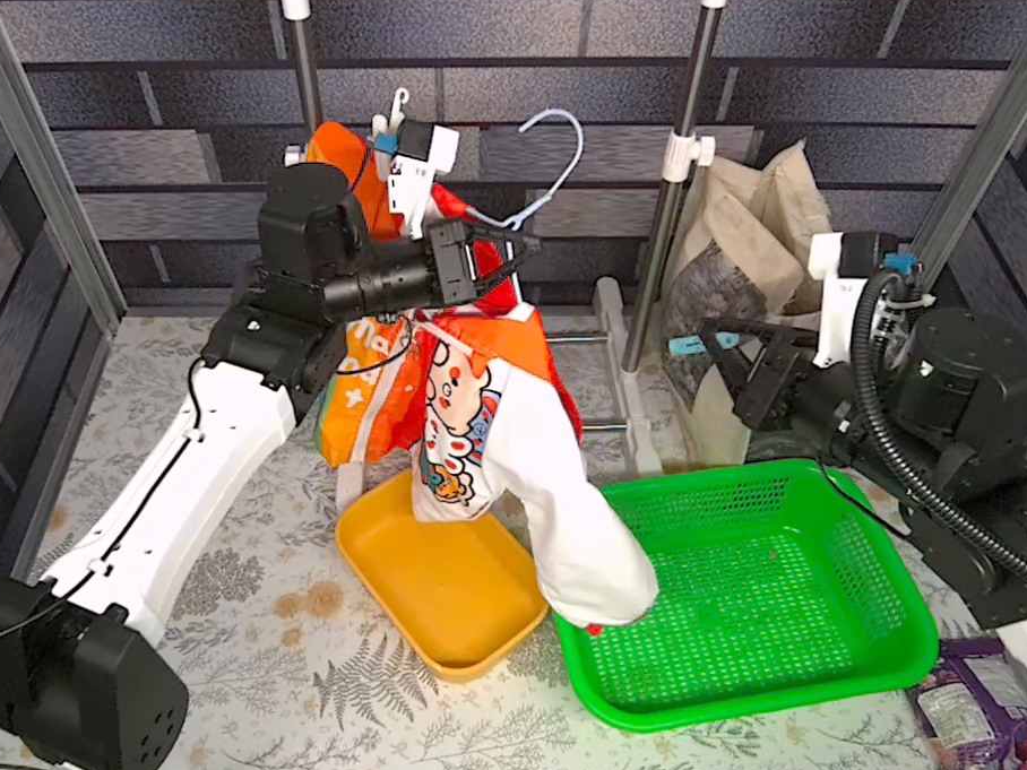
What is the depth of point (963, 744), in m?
0.800
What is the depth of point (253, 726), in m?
0.856
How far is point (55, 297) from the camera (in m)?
1.125
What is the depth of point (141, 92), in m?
0.997
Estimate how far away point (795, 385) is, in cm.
55.6
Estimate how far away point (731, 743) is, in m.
0.843
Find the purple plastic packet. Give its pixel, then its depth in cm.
(963, 712), 81.8 cm
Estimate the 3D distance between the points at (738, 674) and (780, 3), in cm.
74.9
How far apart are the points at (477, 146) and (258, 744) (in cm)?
75.3
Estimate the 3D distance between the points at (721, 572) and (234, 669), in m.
0.564
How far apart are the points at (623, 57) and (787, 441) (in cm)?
49.8
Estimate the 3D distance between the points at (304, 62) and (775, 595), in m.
0.759
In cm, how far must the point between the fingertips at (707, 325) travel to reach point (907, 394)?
18.6
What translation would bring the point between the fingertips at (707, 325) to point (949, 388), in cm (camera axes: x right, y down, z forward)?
7.8, 4.9, -18.8
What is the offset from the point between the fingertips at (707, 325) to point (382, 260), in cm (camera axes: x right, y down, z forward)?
-25.2, -4.8, -1.8
